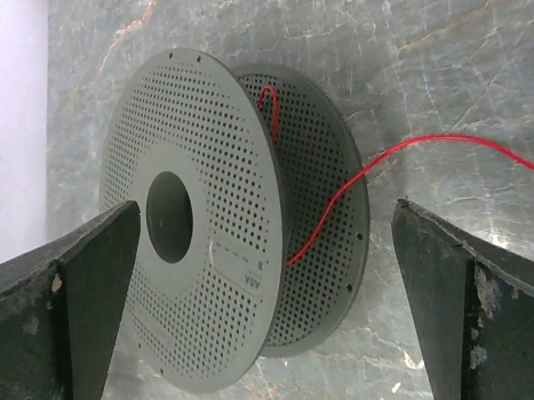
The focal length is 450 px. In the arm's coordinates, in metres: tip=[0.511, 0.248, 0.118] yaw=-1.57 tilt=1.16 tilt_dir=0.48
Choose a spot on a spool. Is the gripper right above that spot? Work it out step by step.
Spool: pixel (231, 201)
Spot straight below the gripper: (416, 205)
Offset right in the picture ~ -0.062 m
Offset up in the picture ~ 0.003 m
Picture right, in the arm's axes = (cos(yaw), sin(yaw)) = (cos(-1.57), sin(-1.57)) = (0.001, -1.000)
Picture up, in the arm's axes = (-sin(yaw), cos(yaw)) = (1.000, 0.001)
Move = offset right * picture right + offset up * picture up = -0.062 * (0.001, -1.000) + 0.003 * (1.000, 0.001) = (0.003, 0.062) m
Goal = tip + move = (0.511, 0.248) + (0.003, 0.062) = (0.514, 0.310) m
Distance to move = sqrt(0.003**2 + 0.062**2) = 0.062 m
Lined up (within 0.02 m)? 0.062 >= 0.02, so no
